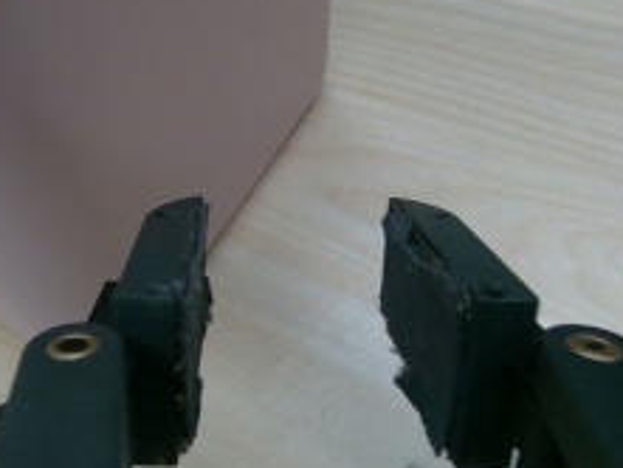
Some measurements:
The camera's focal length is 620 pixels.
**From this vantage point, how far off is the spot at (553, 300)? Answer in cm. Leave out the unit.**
18.5

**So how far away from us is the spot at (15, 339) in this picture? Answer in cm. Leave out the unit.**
17.3

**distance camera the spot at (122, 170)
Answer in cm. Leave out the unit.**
11.8

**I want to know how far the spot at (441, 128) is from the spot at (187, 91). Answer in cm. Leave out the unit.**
11.6

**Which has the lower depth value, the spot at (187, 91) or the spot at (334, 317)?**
spot at (187, 91)

